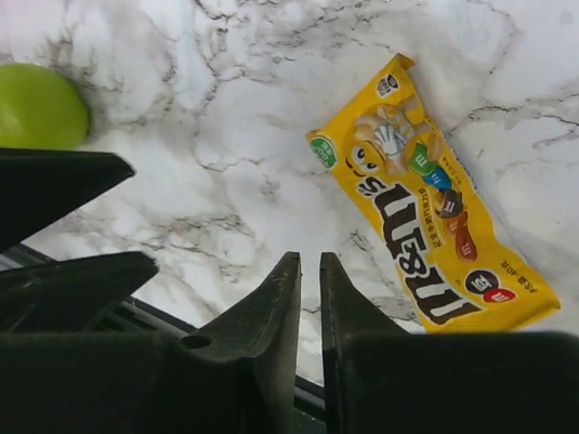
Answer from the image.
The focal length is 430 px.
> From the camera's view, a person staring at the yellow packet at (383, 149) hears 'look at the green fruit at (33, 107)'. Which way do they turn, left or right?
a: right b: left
b
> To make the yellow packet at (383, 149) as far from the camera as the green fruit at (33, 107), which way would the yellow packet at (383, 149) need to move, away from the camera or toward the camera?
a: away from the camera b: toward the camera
a
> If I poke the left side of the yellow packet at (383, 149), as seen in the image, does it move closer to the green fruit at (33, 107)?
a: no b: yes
a
